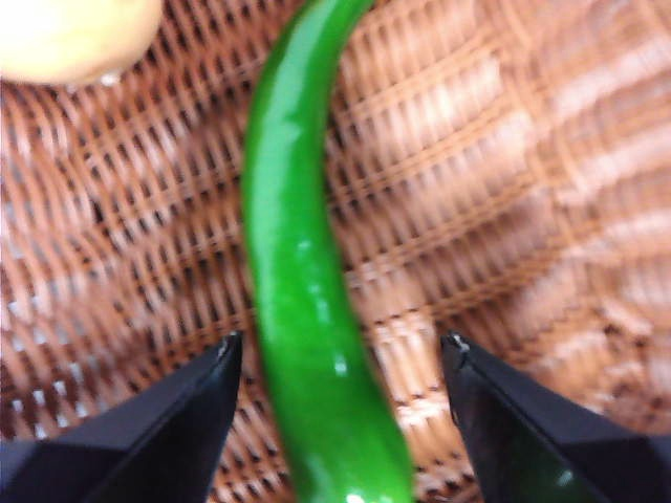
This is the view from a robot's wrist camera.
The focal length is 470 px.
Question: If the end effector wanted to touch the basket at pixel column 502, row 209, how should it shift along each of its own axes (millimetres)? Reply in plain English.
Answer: Measured from the fingertips in the end effector's frame, the basket at pixel column 502, row 209 lies 47 mm right, 34 mm up and 22 mm forward.

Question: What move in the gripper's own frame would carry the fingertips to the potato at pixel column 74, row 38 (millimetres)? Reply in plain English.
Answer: The TCP reaches the potato at pixel column 74, row 38 after a tool-frame translation of 59 mm left, 79 mm up and 0 mm back.

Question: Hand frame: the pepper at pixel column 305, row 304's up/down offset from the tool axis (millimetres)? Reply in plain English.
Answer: For the arm to point straight at the pepper at pixel column 305, row 304, its up/down shift in the gripper's own frame is 20 mm up.

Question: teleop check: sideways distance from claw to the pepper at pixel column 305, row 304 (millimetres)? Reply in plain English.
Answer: The side offset from the fingertips to the pepper at pixel column 305, row 304 works out to 9 mm left.

